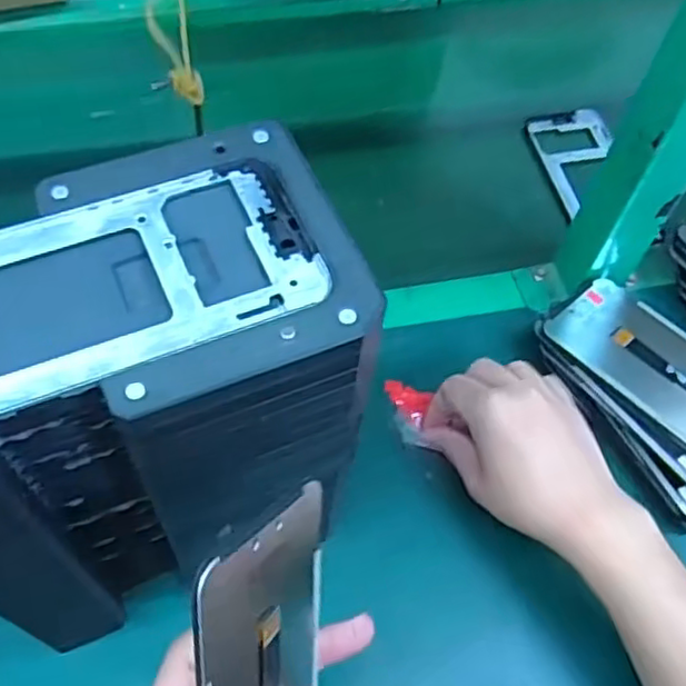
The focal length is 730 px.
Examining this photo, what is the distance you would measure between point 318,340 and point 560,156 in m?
0.501

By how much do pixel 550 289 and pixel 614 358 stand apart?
0.298 ft

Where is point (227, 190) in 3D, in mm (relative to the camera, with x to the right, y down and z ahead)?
(-46, -60, 294)

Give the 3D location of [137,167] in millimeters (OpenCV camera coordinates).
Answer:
(-82, -69, 294)

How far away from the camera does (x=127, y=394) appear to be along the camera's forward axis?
0.781 ft

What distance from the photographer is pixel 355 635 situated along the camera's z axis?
305 mm

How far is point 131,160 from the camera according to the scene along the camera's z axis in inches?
11.64

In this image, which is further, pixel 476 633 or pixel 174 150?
pixel 476 633

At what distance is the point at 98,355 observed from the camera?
0.251 meters

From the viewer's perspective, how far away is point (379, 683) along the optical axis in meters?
0.419

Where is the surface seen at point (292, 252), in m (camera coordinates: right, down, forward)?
(-0.019, -0.034, 0.278)

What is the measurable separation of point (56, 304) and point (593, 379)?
0.372 meters

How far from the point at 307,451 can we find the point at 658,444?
0.285m

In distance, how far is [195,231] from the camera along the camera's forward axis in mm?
283

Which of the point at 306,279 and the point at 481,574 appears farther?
the point at 481,574

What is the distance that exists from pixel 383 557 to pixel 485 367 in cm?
14.3

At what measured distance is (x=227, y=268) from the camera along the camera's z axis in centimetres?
27.5

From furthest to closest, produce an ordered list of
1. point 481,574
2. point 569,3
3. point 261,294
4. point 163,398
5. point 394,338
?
point 569,3, point 394,338, point 481,574, point 261,294, point 163,398

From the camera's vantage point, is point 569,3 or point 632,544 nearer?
point 632,544

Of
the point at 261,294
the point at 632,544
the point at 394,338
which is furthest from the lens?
the point at 394,338

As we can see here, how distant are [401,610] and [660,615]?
0.475 feet

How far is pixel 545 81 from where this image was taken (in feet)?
2.906

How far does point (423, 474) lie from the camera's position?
492 mm
